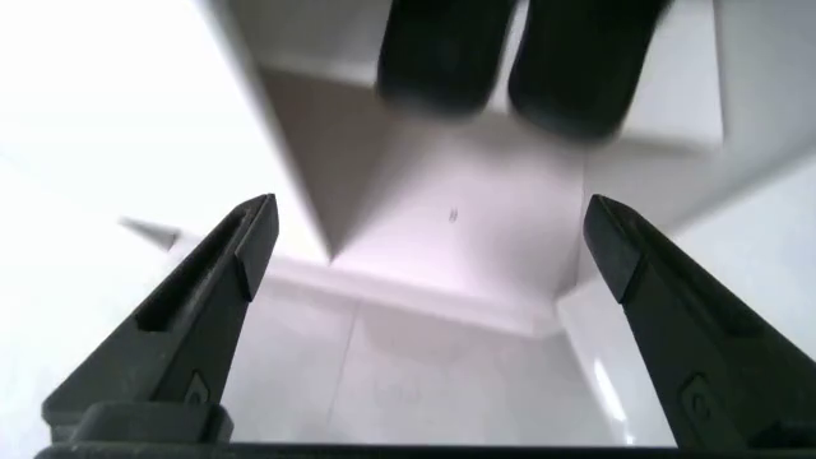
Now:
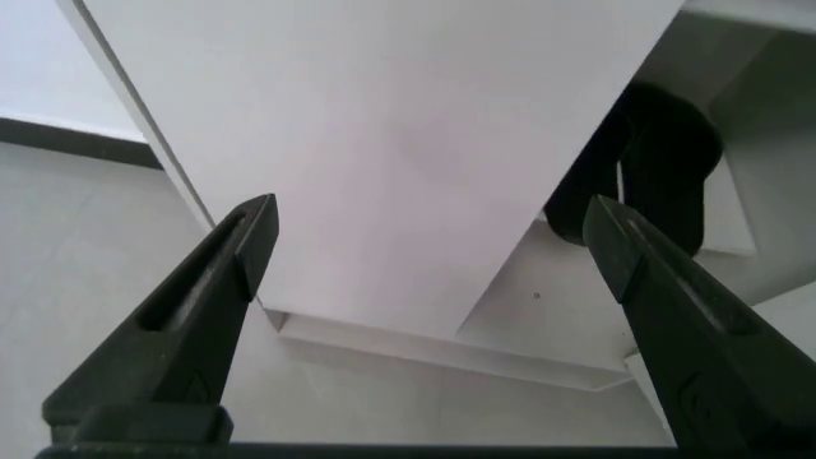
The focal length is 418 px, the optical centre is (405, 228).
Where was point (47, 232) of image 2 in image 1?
out of view
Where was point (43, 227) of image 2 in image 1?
out of view
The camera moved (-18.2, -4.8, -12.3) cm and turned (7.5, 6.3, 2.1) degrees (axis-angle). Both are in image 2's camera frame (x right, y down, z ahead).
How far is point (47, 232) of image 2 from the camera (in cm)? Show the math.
Match in image 1: out of view, so can't triangulate
Estimated depth ≈ 73.5 cm
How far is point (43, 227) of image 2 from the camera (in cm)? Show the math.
Match in image 1: out of view, so can't triangulate
Estimated depth ≈ 73.5 cm
